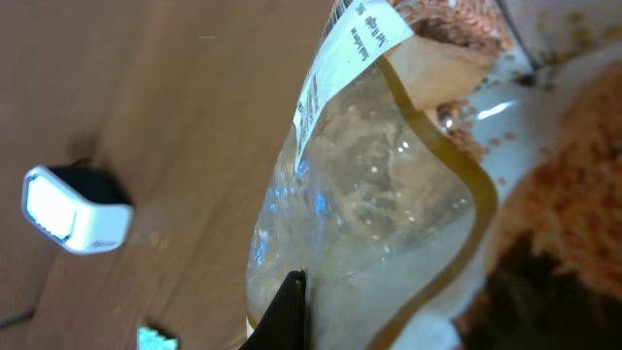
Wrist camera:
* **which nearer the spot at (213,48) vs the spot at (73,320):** spot at (213,48)
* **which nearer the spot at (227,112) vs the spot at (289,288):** spot at (289,288)
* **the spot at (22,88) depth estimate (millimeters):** 384
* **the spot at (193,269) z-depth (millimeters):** 365
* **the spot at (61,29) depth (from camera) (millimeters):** 356
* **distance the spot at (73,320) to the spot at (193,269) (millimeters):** 475
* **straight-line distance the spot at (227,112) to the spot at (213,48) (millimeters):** 68
